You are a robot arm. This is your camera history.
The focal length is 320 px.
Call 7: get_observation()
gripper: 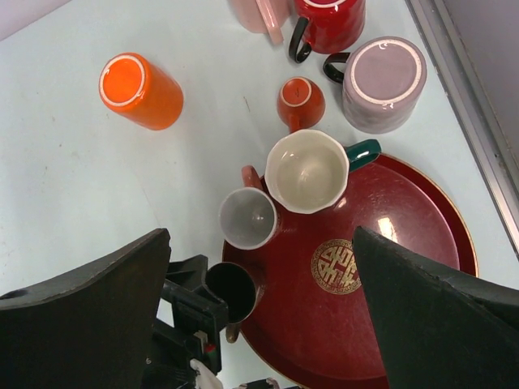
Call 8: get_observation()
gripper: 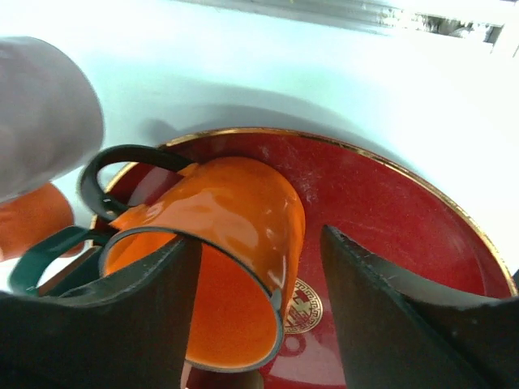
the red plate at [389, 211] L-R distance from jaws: 3.0 inches right
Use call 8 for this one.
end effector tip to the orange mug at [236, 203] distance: 0.7 inches
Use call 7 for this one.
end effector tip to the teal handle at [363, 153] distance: 8.0 inches
